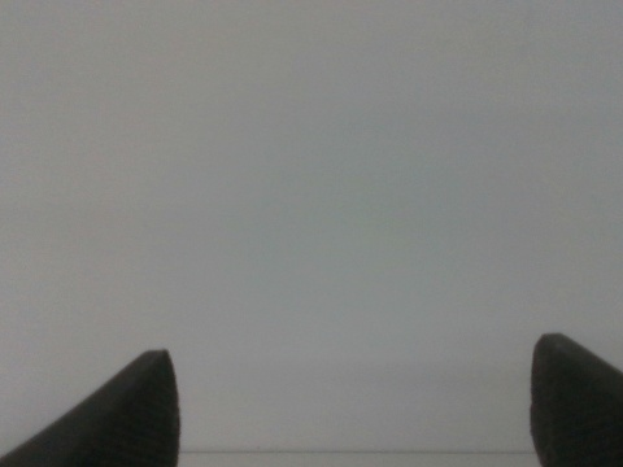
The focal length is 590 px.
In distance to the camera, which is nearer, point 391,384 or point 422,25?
point 422,25

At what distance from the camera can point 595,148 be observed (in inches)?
21.02

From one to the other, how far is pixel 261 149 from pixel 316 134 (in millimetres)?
53

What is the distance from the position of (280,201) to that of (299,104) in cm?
9.3

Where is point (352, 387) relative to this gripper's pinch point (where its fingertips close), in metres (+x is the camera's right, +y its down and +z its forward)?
(0.034, 0.140, 0.524)

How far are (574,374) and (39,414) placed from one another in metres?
0.67

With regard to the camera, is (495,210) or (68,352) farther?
(68,352)

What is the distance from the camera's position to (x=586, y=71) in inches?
20.28

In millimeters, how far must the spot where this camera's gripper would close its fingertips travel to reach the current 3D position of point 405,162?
444

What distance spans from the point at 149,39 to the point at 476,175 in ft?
1.04

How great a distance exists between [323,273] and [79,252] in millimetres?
235

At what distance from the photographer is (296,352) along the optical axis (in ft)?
2.04

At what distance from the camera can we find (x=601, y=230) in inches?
21.95

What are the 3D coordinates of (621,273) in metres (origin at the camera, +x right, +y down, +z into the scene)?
(0.310, 0.040, 0.572)

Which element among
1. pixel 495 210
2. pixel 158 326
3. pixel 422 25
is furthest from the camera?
pixel 158 326

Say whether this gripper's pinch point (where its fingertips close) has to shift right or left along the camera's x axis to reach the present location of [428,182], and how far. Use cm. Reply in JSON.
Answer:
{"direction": "right", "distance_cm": 10.0}

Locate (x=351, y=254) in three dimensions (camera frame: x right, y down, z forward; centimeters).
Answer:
(3.9, 2.1, 57.7)

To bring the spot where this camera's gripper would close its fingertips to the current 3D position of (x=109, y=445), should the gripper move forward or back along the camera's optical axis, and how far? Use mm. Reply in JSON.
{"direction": "back", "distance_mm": 30}

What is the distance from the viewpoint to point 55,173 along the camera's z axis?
562 mm

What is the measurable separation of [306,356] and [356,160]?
21.8 cm

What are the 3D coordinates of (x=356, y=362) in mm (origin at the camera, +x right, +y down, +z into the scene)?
(48, 139, 628)

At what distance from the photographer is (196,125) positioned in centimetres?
54.5

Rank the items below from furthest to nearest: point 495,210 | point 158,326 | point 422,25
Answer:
point 158,326 → point 495,210 → point 422,25

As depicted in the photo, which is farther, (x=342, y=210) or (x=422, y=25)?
(x=342, y=210)

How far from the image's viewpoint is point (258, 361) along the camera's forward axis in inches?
24.65

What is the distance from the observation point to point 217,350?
0.62 metres

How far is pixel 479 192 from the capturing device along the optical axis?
54.9 centimetres
